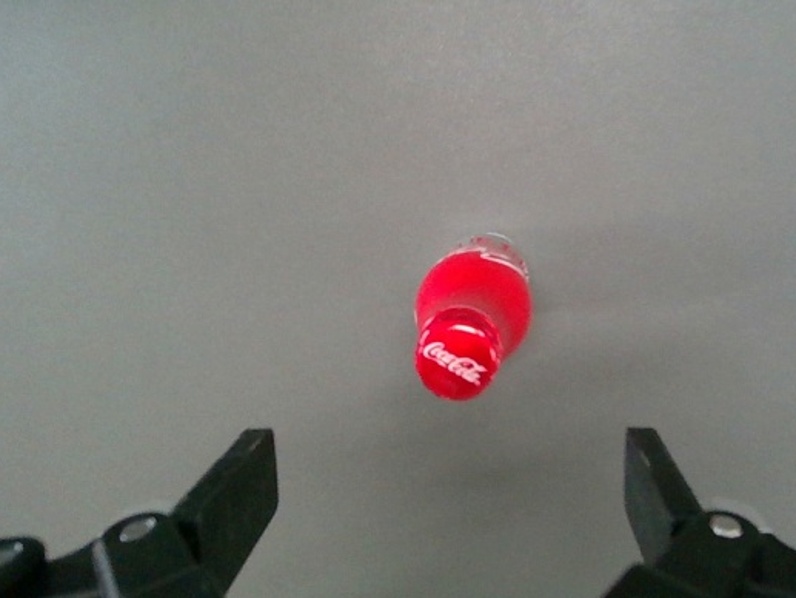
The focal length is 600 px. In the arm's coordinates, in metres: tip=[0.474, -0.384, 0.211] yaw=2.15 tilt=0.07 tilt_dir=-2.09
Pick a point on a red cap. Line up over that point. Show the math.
Red cap: at (459, 358)
Where the gripper would land: (453, 402)
Error right in the picture: about 0.002 m
Error up in the picture: about 0.014 m
Picture right, in the arm's axes = (cos(yaw), sin(yaw)) = (cos(2.15), sin(2.15)) = (-0.547, 0.837)
Picture up, in the arm's axes = (-sin(yaw), cos(yaw)) = (-0.837, -0.547)
Move = error right * picture right + error up * picture up = 0.002 * (-0.547, 0.837) + 0.014 * (-0.837, -0.547) = (-0.013, -0.006) m
Goal = tip + move = (0.474, -0.384) + (-0.013, -0.006) = (0.461, -0.390) m
Distance to move = sqrt((-0.013)^2 + (-0.006)^2) = 0.014 m
Lined up before moving (within 0.02 m)? 0.014 < 0.02, so yes
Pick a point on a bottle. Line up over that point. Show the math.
Bottle: at (471, 296)
Where the gripper would land: (453, 402)
Error right in the picture: about 0.005 m
Error up in the picture: about 0.028 m
Picture right, in the arm's axes = (cos(yaw), sin(yaw)) = (cos(2.15), sin(2.15)) = (-0.547, 0.837)
Picture up, in the arm's axes = (-sin(yaw), cos(yaw)) = (-0.837, -0.547)
Move = error right * picture right + error up * picture up = 0.005 * (-0.547, 0.837) + 0.028 * (-0.837, -0.547) = (-0.026, -0.011) m
Goal = tip + move = (0.474, -0.384) + (-0.026, -0.011) = (0.448, -0.395) m
Distance to move = sqrt((-0.026)^2 + (-0.011)^2) = 0.028 m
Lined up before moving (within 0.02 m)? 0.028 >= 0.02, so no
